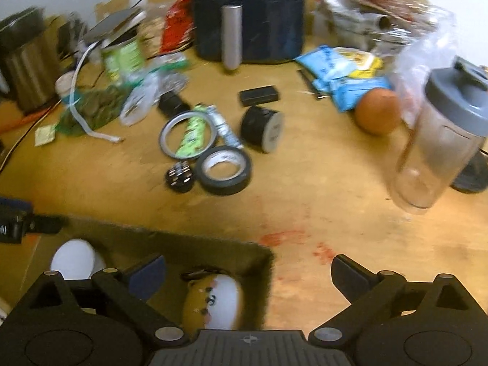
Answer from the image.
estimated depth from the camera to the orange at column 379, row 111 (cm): 37
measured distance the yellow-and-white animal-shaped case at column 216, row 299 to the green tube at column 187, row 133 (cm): 26
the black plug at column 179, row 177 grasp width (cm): 4
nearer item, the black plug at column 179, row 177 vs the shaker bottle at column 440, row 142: shaker bottle
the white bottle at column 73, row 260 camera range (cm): 21
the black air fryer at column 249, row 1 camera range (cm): 43
